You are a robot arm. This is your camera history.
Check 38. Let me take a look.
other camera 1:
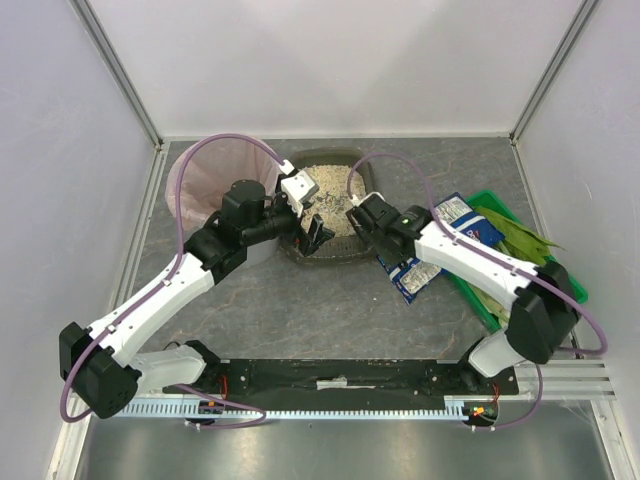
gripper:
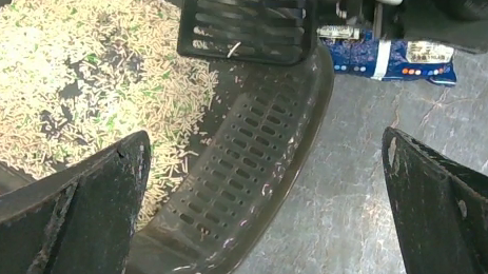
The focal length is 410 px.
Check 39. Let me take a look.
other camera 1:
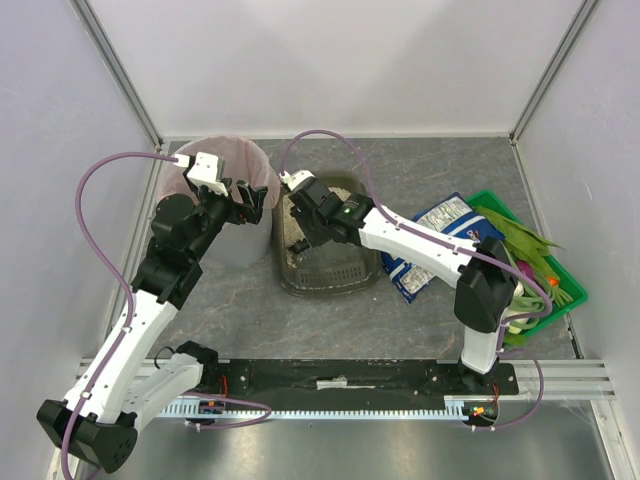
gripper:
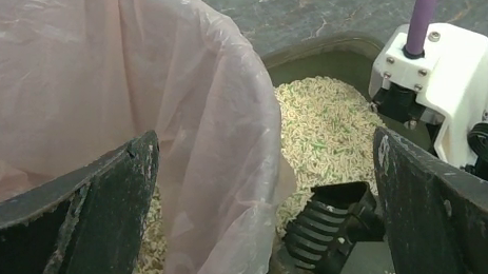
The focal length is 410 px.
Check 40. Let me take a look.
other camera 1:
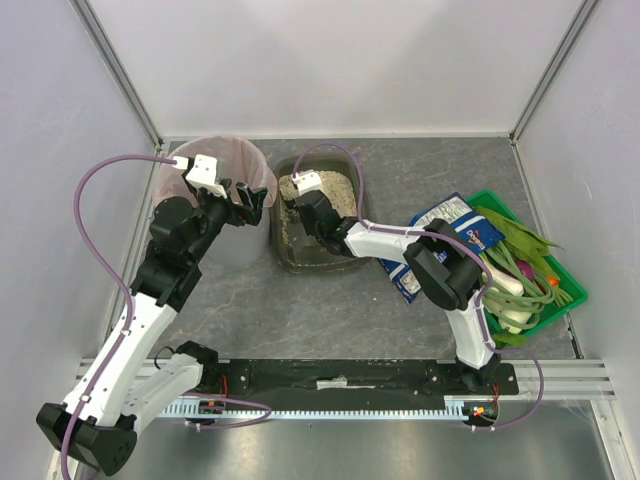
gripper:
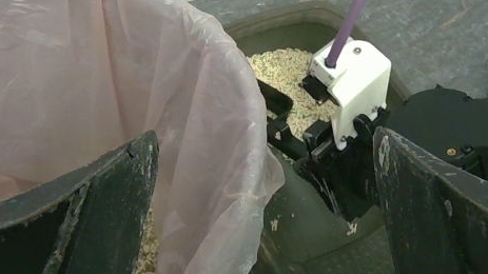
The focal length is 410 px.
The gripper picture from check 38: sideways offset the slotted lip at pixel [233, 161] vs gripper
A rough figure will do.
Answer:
3 cm to the left
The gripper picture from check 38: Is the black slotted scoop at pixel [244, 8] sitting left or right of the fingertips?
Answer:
left
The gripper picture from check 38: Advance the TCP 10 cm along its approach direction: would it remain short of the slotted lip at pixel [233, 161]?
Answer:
no
